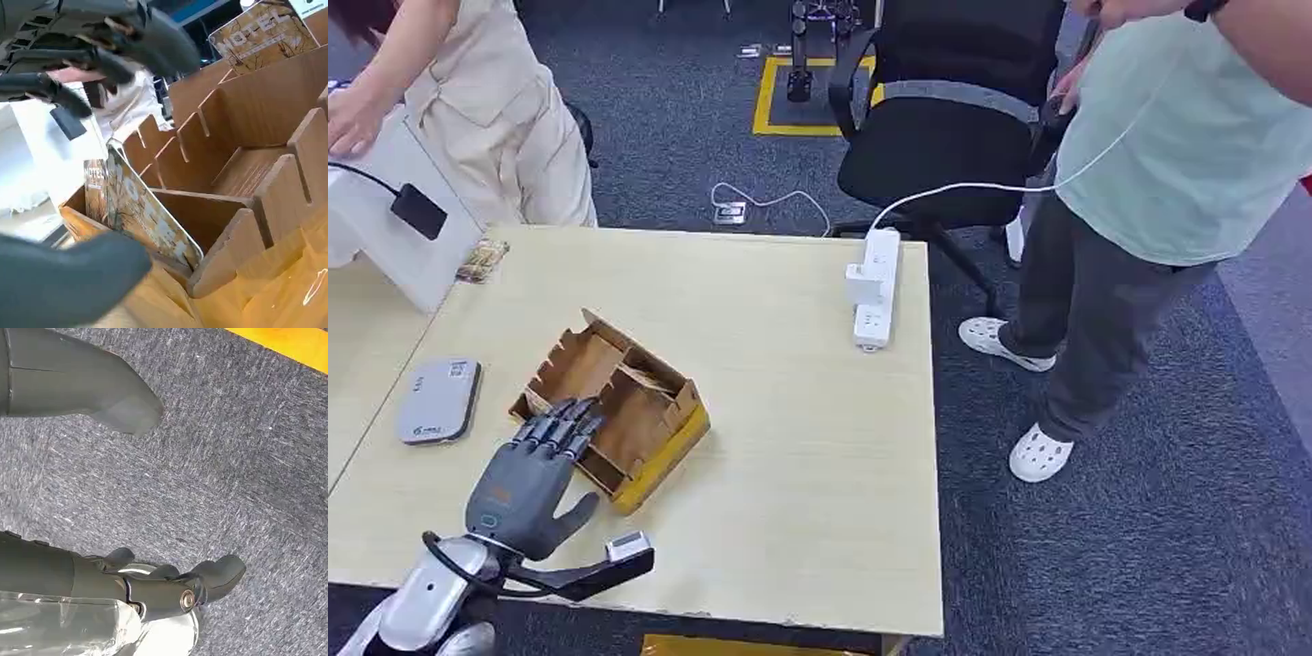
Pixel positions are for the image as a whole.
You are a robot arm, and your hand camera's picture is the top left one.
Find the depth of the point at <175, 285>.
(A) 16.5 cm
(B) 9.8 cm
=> B
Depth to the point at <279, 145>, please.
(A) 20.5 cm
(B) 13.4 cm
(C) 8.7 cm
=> A
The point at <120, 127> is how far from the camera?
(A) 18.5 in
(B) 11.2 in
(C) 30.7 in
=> C
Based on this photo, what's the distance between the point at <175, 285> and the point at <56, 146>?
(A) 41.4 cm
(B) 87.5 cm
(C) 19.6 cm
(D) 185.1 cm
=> A
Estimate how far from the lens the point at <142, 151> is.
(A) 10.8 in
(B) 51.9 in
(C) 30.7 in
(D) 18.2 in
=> A
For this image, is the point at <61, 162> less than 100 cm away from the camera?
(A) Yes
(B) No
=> A
